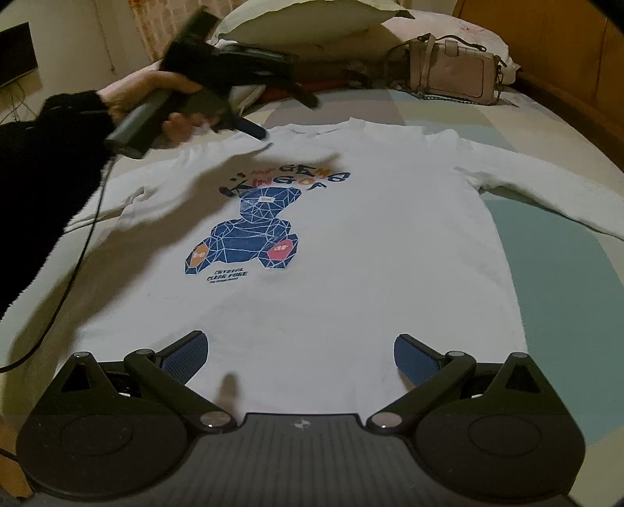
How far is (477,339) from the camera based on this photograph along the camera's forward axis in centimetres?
14.8

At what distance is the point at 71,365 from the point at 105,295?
7.93 inches

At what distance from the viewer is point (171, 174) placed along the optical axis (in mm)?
384

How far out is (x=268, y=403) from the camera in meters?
0.15

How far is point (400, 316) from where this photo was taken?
0.560 ft

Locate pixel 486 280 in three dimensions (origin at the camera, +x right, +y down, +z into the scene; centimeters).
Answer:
(12.8, 0.9, 17.4)

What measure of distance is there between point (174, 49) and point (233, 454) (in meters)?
0.30

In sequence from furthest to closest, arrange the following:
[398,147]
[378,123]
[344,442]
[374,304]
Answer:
[378,123] > [398,147] > [374,304] > [344,442]

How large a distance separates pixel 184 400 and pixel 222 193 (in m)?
0.28

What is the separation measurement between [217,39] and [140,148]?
0.46 metres

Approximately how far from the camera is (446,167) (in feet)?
0.91

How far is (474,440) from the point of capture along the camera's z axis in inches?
1.69

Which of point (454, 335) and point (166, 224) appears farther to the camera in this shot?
point (166, 224)

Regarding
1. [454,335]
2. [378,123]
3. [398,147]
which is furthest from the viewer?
[378,123]

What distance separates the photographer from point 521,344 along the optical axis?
0.14 m

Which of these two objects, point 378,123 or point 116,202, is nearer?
point 116,202

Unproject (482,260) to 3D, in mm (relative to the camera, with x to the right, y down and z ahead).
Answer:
(133, -5, 185)

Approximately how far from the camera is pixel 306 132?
39.4 centimetres

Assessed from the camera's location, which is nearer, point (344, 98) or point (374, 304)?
point (374, 304)

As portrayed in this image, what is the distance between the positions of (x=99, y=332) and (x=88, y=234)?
0.21m

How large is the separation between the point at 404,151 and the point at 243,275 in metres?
0.24

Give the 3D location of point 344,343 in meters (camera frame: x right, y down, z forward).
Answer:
(0.024, 0.044, 0.166)

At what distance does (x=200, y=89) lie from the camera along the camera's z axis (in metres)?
0.23
